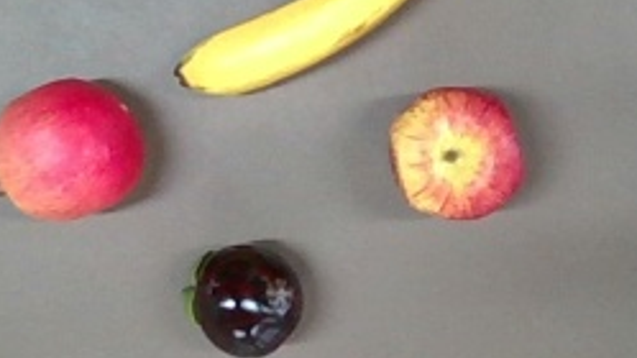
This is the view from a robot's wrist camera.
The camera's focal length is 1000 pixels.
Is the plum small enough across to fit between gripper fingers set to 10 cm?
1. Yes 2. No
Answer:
1.
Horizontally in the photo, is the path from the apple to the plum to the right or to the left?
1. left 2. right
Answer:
1.
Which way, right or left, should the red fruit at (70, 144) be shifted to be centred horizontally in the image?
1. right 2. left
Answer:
1.
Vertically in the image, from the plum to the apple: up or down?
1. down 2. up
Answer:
2.
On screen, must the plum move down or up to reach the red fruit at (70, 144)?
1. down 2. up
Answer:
2.
